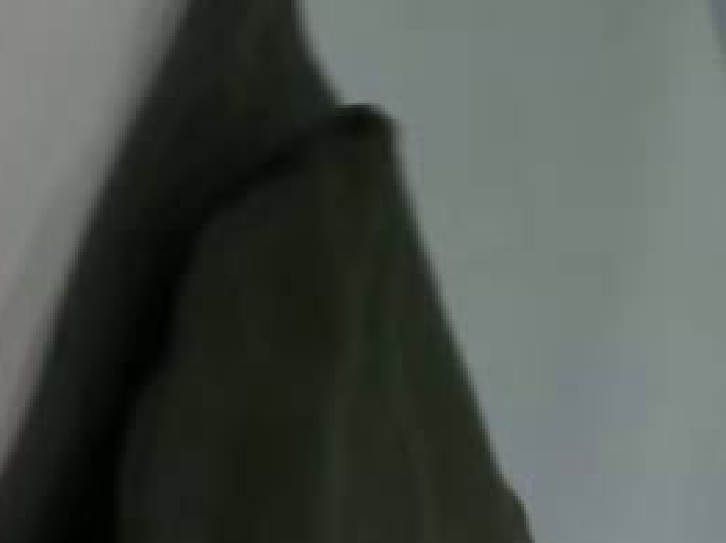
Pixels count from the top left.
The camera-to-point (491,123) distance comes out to 0.513 metres.
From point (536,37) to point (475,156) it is 0.108 metres.
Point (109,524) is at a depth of 0.260 metres.
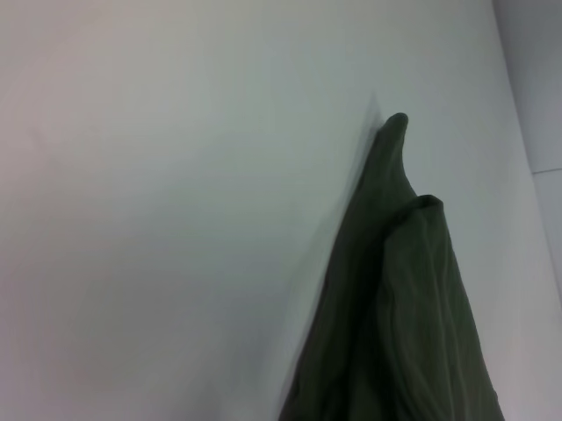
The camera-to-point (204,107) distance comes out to 0.166 metres.
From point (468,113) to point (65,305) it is 0.503 metres.
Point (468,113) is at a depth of 0.541 metres.
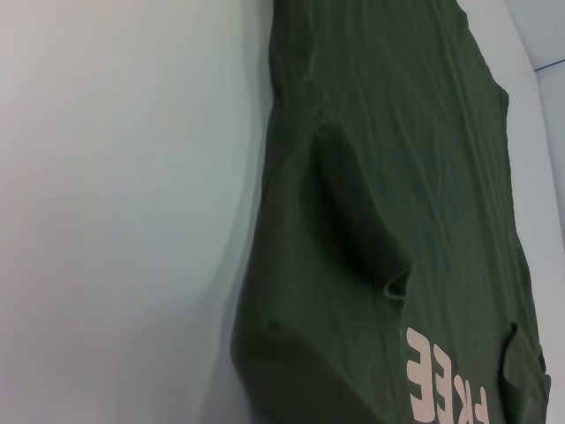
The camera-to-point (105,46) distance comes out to 0.188 metres.
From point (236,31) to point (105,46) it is 0.086 metres.
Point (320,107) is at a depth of 0.269 metres.
